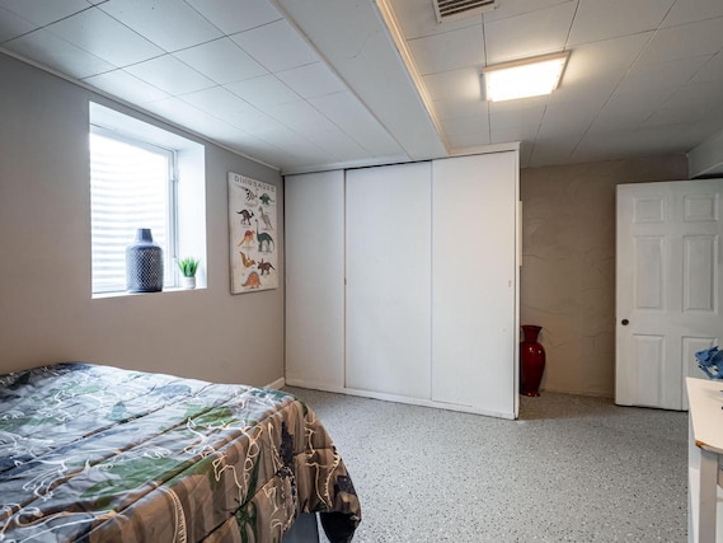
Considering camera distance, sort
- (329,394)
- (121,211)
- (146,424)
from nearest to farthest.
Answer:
(146,424), (121,211), (329,394)

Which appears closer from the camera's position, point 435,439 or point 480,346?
point 435,439

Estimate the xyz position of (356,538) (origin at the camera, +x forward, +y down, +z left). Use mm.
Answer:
(1623, 1251, 28)

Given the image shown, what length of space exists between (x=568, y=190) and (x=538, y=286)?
1.03 meters

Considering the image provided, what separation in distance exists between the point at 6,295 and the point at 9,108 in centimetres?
87

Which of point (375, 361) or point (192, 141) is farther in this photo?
point (375, 361)

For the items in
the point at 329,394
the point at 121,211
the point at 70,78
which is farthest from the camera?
the point at 329,394

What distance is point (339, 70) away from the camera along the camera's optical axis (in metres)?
1.69

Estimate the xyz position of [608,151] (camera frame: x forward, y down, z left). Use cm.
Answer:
(325, -109, -223)

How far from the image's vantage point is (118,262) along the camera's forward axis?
88.0 inches

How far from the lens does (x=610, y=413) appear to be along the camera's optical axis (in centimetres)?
312

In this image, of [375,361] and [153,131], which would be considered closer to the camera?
[153,131]

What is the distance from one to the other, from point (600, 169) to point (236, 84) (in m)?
3.48

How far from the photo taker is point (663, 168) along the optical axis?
339cm

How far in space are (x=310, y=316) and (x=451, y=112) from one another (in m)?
2.31

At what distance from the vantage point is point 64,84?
5.71 feet

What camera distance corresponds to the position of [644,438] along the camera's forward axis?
2663 mm

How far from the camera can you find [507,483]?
2080 millimetres

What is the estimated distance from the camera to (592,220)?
3.57 metres

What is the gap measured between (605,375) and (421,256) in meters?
2.20

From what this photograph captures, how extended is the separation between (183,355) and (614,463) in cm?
298

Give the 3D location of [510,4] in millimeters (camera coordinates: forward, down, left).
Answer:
(1387, -1048, -580)

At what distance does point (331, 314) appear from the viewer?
11.8 ft
